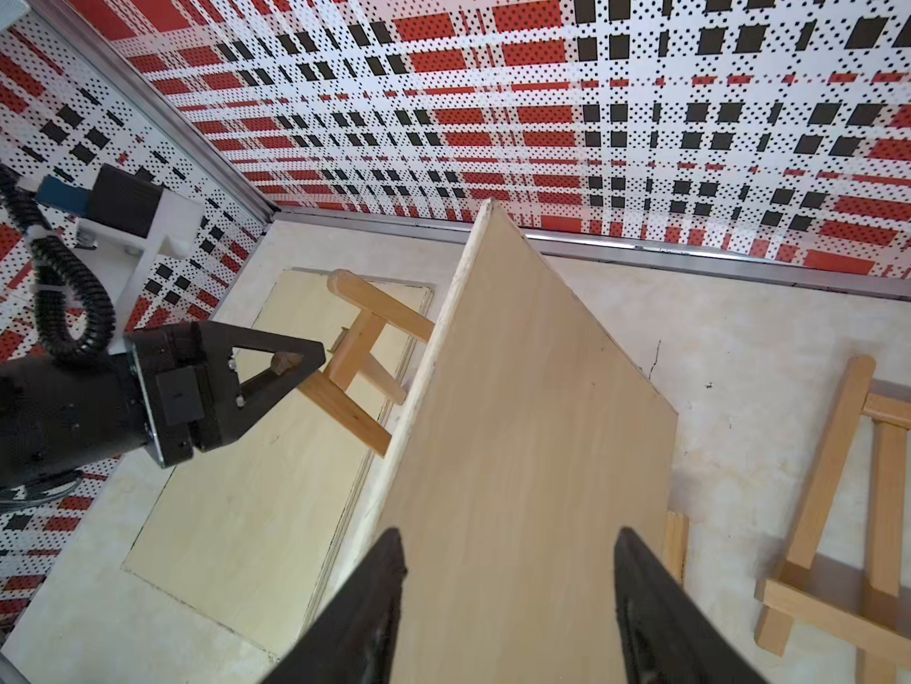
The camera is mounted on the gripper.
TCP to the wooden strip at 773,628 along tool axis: 5 inches.
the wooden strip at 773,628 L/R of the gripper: Right.
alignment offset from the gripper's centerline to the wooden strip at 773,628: Right by 9 inches; down by 11 inches.
